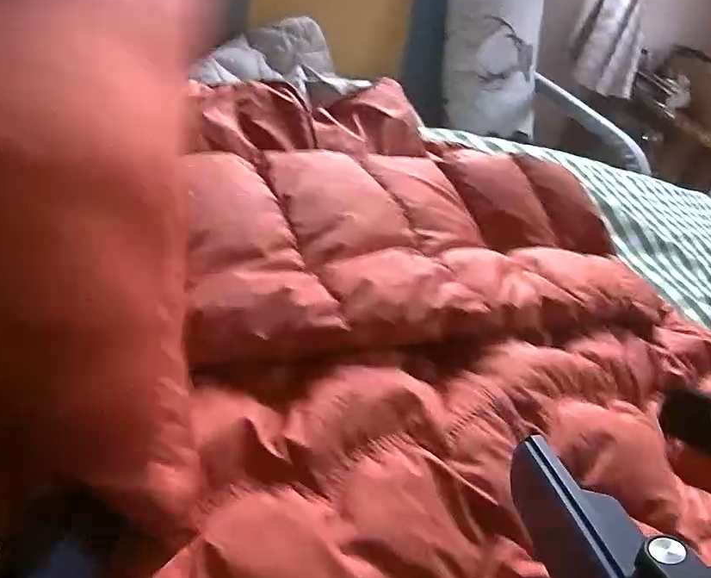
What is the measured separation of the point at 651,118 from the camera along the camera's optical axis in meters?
1.746

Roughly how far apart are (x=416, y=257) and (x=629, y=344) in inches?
5.63

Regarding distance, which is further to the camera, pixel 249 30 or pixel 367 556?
pixel 249 30

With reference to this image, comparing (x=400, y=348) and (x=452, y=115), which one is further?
(x=452, y=115)

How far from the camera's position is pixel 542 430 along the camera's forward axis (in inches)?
8.26

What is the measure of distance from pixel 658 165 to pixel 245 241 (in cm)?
202.7

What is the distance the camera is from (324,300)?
0.219m

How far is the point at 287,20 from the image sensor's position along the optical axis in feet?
2.809

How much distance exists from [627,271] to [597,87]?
1.549 metres

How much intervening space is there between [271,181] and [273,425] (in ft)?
0.452

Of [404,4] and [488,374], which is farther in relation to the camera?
[404,4]

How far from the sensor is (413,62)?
1103 mm

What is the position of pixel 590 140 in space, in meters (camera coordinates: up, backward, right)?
(0.357, -1.151, 0.571)

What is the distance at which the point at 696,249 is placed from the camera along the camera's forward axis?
1.826 ft

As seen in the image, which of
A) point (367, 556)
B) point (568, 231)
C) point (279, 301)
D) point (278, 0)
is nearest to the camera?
point (367, 556)

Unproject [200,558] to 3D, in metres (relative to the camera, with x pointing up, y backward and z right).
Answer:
(-0.082, -0.140, -0.046)

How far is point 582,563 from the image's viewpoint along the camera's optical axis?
0.261 feet

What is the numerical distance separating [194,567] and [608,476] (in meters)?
0.164

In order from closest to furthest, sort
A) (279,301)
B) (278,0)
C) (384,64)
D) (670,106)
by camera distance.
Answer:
1. (279,301)
2. (278,0)
3. (384,64)
4. (670,106)

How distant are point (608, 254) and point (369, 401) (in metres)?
0.270

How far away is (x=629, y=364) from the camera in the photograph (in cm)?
26.1

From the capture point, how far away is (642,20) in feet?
4.777

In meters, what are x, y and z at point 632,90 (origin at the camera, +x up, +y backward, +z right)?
(0.746, -1.697, 1.050)
